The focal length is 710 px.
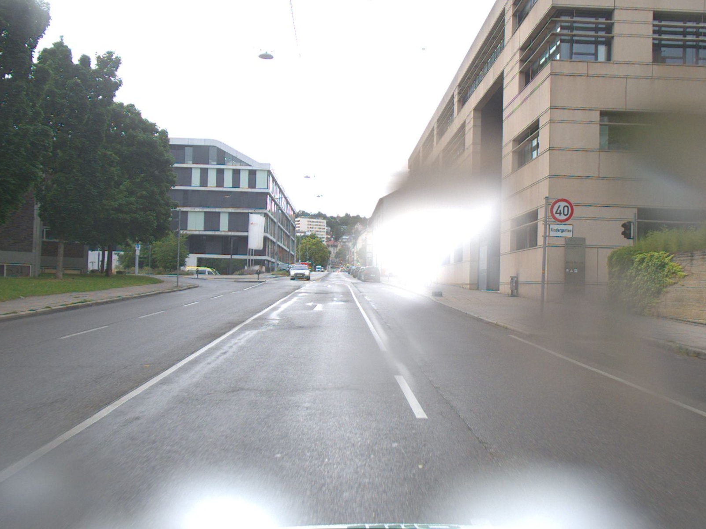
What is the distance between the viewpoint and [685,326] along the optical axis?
18.3m

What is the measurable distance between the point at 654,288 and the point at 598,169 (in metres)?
11.0

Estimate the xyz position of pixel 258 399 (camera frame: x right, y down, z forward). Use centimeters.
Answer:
(-106, 144, 803)

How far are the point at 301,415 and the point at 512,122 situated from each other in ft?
115

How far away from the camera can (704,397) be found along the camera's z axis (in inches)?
355

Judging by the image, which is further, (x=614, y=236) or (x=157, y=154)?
(x=157, y=154)

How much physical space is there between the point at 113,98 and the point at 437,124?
118ft

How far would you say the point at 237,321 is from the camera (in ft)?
61.5

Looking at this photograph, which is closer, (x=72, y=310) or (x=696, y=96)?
(x=72, y=310)

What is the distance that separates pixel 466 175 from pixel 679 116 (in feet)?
73.0

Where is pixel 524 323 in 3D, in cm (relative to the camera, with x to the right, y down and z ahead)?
(480, 157, 1981)

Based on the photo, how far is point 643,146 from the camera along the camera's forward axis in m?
33.2

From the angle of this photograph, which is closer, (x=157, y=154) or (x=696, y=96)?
(x=696, y=96)

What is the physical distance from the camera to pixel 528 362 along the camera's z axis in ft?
39.1

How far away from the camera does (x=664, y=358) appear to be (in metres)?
13.2

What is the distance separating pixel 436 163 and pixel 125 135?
1283 inches

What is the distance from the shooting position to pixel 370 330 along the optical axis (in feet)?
54.7

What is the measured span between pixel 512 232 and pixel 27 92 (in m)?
25.4

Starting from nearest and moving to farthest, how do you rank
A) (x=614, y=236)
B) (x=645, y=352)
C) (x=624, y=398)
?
(x=624, y=398) < (x=645, y=352) < (x=614, y=236)

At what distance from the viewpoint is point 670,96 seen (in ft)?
107

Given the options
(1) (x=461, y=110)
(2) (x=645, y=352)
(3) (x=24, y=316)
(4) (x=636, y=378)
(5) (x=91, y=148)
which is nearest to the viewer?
(4) (x=636, y=378)

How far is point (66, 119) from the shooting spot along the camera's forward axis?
4123cm

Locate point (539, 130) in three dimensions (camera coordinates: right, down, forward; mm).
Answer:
(8991, -6170, 34165)
